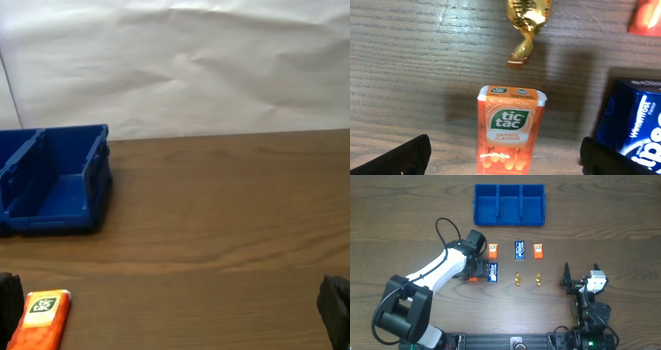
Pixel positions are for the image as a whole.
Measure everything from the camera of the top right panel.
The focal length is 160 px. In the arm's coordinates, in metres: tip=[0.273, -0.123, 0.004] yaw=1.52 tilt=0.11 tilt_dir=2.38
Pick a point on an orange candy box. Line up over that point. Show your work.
Orange candy box: at (510, 129)
Going straight down, the gripper lands at: (502, 146)
Error right in the picture ≈ 0.005 m
Error up in the picture ≈ 0.014 m
Picture right, in the arm's axes = (cos(yaw), sin(yaw)) = (cos(1.52), sin(1.52)) = (0.051, 0.999)
Picture up, in the arm's axes = (-sin(yaw), cos(yaw)) = (-0.999, 0.051)
Move = error right × picture right + error up × picture up = 0.005 × (0.051, 0.999) + 0.014 × (-0.999, 0.051) = (-0.014, 0.006) m
Target = tip + move = (0.273, -0.123) + (-0.014, 0.006) = (0.259, -0.117) m
Distance to move = √((-0.014)² + 0.006²) = 0.015 m
Lined up before the move (within 0.02 m)? 0.015 < 0.02, so yes
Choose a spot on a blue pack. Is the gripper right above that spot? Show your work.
Blue pack: at (634, 121)
Going straight down, the gripper lands at: (502, 146)
Error right in the picture ≈ 0.069 m
Error up in the picture ≈ 0.022 m
Picture right, in the arm's axes = (cos(yaw), sin(yaw)) = (cos(1.52), sin(1.52)) = (0.051, 0.999)
Picture up, in the arm's axes = (-sin(yaw), cos(yaw)) = (-0.999, 0.051)
Move = error right × picture right + error up × picture up = 0.069 × (0.051, 0.999) + 0.022 × (-0.999, 0.051) = (-0.018, 0.070) m
Target = tip + move = (0.273, -0.123) + (-0.018, 0.070) = (0.255, -0.053) m
Distance to move = √((-0.018)² + 0.070²) = 0.072 m
Lined up (within 0.02 m)? 0.072 ≥ 0.02, so no
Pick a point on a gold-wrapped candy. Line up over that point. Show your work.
Gold-wrapped candy: at (527, 14)
Going straight down, the gripper lands at: (502, 146)
Error right in the picture ≈ 0.012 m
Error up in the picture ≈ 0.074 m
Picture right, in the arm's axes = (cos(yaw), sin(yaw)) = (cos(1.52), sin(1.52)) = (0.051, 0.999)
Picture up, in the arm's axes = (-sin(yaw), cos(yaw)) = (-0.999, 0.051)
Move = error right × picture right + error up × picture up = 0.012 × (0.051, 0.999) + 0.074 × (-0.999, 0.051) = (-0.073, 0.016) m
Target = tip + move = (0.273, -0.123) + (-0.073, 0.016) = (0.200, -0.107) m
Distance to move = √((-0.073)² + 0.016²) = 0.075 m
Lined up before the move (within 0.02 m)? 0.075 ≥ 0.02, so no
